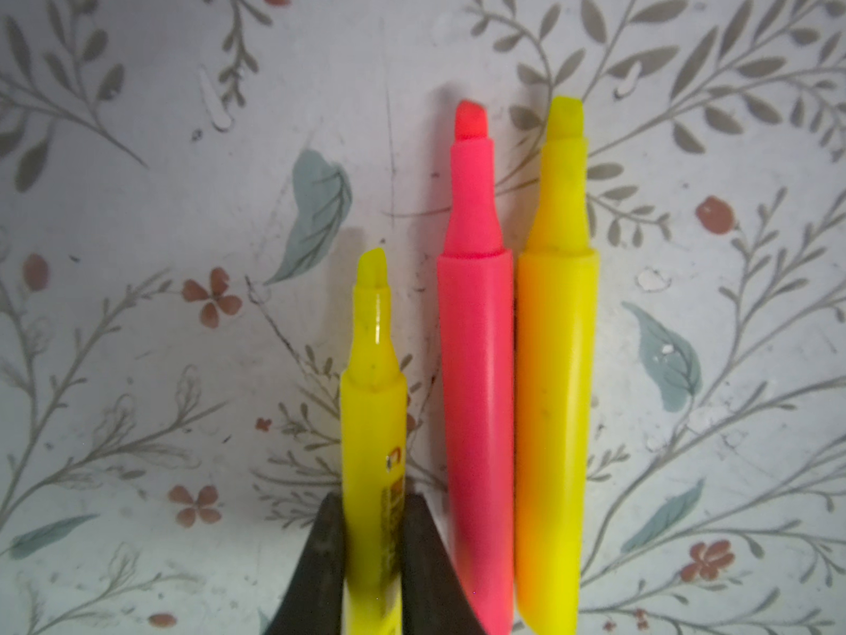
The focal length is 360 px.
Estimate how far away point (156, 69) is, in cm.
6.9
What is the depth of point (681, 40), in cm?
6.9
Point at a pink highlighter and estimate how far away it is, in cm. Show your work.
Location: (476, 350)
Opposite edges: (442, 369), (513, 368)
Size in pixels = sqrt((513 - 442)^2 + (369 - 368)^2) = 71 px
True size: about 1.5 cm
Distance = focal length * true size / size in pixels = 360 * 1.5 / 71 = 7.6 cm
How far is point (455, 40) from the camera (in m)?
0.068
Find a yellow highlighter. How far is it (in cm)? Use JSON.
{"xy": [373, 350], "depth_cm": 7.5}
